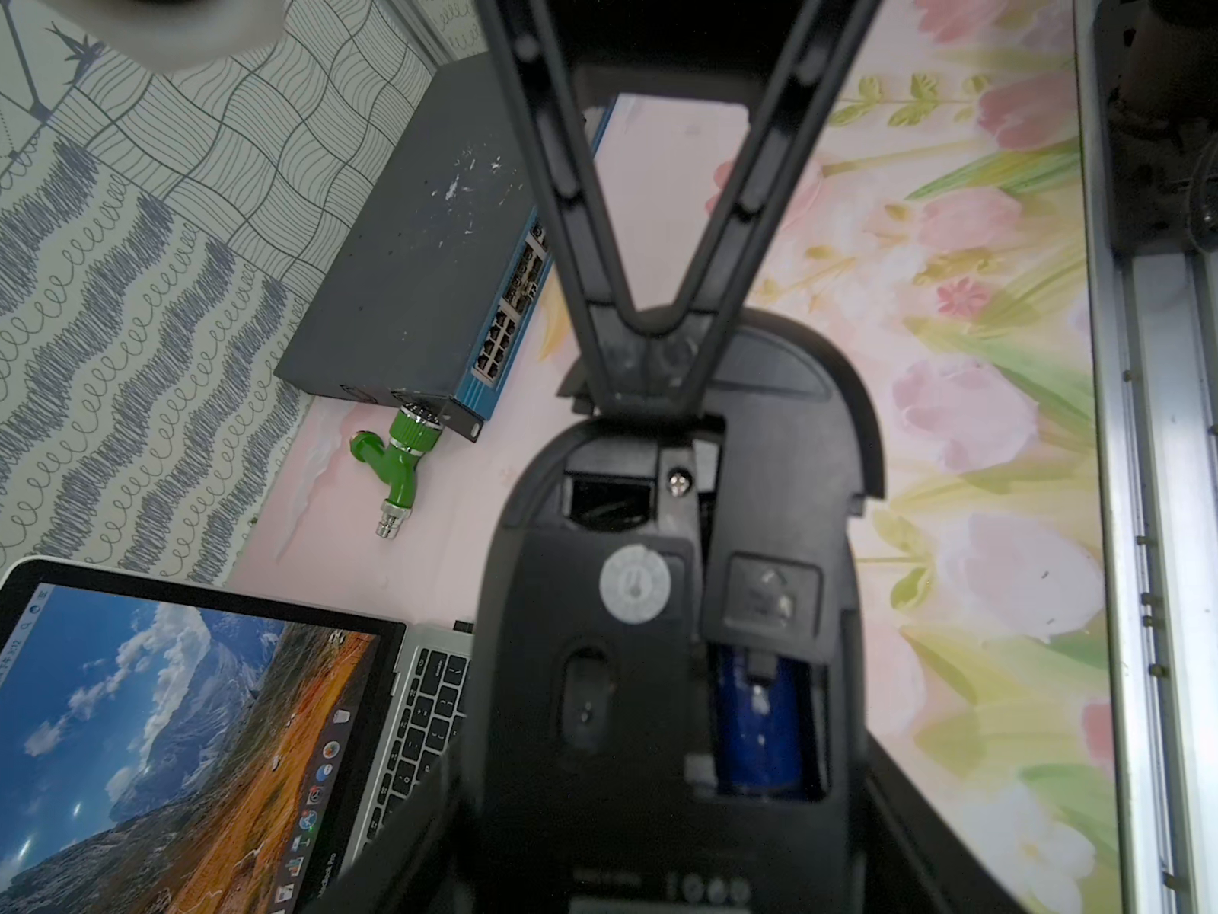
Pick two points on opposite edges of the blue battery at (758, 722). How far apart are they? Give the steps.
Actual span ≈ 1.1 cm
Edge pixels: (718, 723), (801, 722)
Span in pixels = √((801 - 718)² + (723 - 722)²) = 83 px
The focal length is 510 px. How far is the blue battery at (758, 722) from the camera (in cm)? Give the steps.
Distance from the camera = focal length · actual span / span in pixels = 510 · 1.1 / 83 = 6.8 cm
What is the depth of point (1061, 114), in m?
0.342
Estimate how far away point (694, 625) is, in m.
0.070
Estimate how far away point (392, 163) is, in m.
0.633
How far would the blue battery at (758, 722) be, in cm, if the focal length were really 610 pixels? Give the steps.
Distance from the camera = focal length · actual span / span in pixels = 610 · 1.1 / 83 = 8.1 cm
